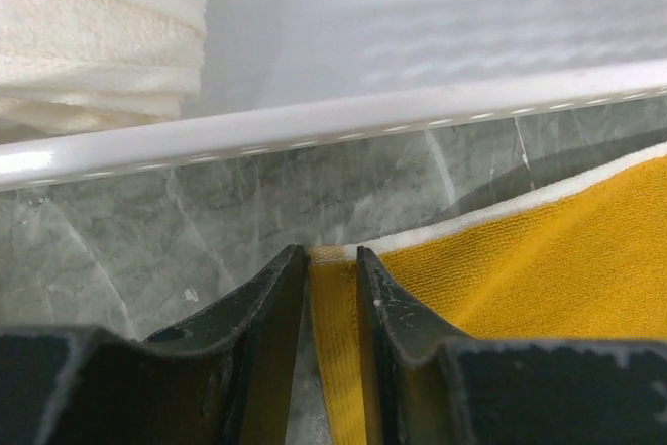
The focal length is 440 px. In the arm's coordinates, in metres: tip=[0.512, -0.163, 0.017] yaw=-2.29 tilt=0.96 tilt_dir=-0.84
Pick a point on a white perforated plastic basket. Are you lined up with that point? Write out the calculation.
White perforated plastic basket: pixel (364, 48)
Going straight down, the gripper lands at: (327, 255)
Gap right in the picture ≈ 0.013 m
Gap up in the picture ≈ 0.074 m
Picture right, in the arm's axes = (cos(yaw), sin(yaw)) = (cos(-2.29), sin(-2.29)) = (-0.659, -0.752)
Picture up, in the arm's axes = (-sin(yaw), cos(yaw)) = (0.752, -0.659)
Move = gap right × picture right + gap up × picture up = 0.013 × (-0.659, -0.752) + 0.074 × (0.752, -0.659) = (0.047, -0.059) m
New position = tip + move = (0.512, -0.163) + (0.047, -0.059) = (0.559, -0.222) m
Distance to move = √(0.047² + (-0.059)²) = 0.075 m
Lined up (within 0.02 m)? 0.075 ≥ 0.02, so no
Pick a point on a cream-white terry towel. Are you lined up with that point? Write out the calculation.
Cream-white terry towel: pixel (61, 40)
Going straight down, the gripper lands at: (327, 255)
Gap right in the picture ≈ -0.063 m
Gap up in the picture ≈ 0.048 m
Picture right, in the arm's axes = (cos(yaw), sin(yaw)) = (cos(-2.29), sin(-2.29)) = (-0.659, -0.752)
Picture up, in the arm's axes = (-sin(yaw), cos(yaw)) = (0.752, -0.659)
Move = gap right × picture right + gap up × picture up = -0.063 × (-0.659, -0.752) + 0.048 × (0.752, -0.659) = (0.078, 0.016) m
New position = tip + move = (0.512, -0.163) + (0.078, 0.016) = (0.590, -0.147) m
Distance to move = √(0.078² + 0.016²) = 0.080 m
Lined up (within 0.02 m)? 0.080 ≥ 0.02, so no
